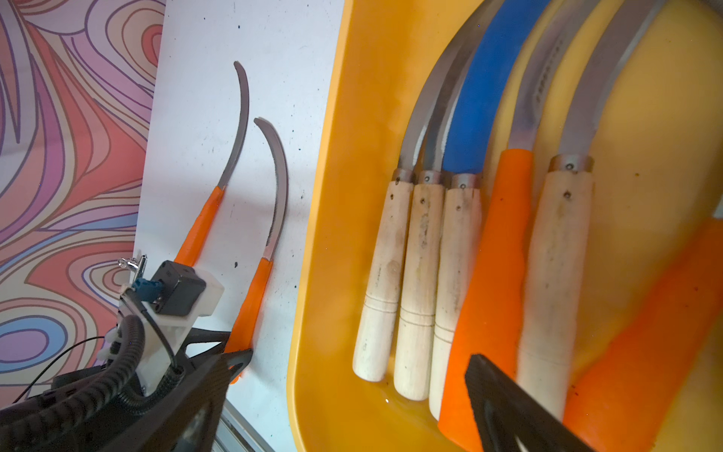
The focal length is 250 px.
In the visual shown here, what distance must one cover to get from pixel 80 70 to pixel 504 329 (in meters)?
0.783

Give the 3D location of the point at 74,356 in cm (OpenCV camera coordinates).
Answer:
(-58.5, 25.7, 53.3)

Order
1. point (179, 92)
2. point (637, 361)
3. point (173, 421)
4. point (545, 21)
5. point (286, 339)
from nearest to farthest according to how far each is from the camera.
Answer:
point (173, 421), point (637, 361), point (545, 21), point (286, 339), point (179, 92)

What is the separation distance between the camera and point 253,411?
28.4 centimetres

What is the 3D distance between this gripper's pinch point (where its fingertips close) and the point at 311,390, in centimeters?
8.8

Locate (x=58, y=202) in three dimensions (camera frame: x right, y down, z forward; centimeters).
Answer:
(-57.0, -4.3, 49.0)

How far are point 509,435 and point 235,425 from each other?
0.331 m

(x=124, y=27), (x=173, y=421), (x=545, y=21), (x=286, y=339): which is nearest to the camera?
(x=173, y=421)

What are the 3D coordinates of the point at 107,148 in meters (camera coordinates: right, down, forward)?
(-0.518, -0.155, 0.537)

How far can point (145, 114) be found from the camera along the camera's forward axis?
0.577m

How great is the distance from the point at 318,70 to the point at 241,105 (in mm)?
140

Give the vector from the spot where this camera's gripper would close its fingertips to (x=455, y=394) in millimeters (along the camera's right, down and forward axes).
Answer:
(54, 32, 37)

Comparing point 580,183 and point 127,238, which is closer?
point 580,183

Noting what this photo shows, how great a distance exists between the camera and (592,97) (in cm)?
13.0

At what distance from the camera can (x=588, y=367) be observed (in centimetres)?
12.9

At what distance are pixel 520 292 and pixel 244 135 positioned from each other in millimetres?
341

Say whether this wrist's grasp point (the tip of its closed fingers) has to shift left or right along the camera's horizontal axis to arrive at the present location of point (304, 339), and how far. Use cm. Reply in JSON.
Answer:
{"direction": "left", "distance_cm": 3.0}

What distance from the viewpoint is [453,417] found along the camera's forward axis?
13.0 cm

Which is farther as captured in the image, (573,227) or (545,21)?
(545,21)

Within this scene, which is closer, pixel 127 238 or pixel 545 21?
pixel 545 21

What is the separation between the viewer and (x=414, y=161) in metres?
0.185

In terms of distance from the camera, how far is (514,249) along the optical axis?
133mm

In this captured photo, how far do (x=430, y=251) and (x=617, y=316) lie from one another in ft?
0.307

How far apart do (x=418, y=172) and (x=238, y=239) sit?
24.7cm

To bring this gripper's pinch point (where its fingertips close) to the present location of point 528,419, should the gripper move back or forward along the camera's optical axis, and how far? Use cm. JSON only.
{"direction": "back", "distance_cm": 3.2}

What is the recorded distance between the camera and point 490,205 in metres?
0.146

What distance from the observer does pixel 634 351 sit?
0.113 meters
